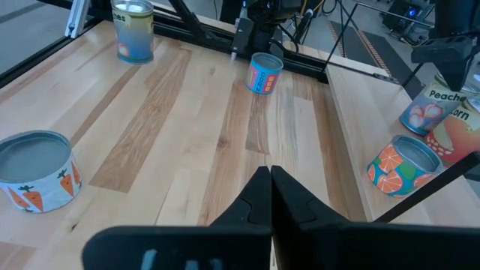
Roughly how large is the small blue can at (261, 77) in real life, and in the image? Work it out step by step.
Real size ≈ 8.4 cm
Endpoints: (257, 93), (269, 55)
Size in pixels = sqrt((269 - 257)^2 + (93 - 55)^2) = 40 px
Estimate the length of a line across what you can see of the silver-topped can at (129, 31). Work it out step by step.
Real size ≈ 6.2 cm
Endpoints: (116, 32), (152, 31)
Size in pixels = sqrt((152 - 116)^2 + (32 - 31)^2) = 36 px
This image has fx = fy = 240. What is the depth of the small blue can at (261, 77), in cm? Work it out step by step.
Depth = focal length * real size / size in pixels = 240 * 8.4 / 40 = 50.4 cm
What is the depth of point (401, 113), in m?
0.508
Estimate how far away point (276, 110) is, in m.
0.484
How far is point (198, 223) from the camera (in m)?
0.291
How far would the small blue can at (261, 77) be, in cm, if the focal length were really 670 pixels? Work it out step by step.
Depth = focal length * real size / size in pixels = 670 * 8.4 / 40 = 140.7 cm
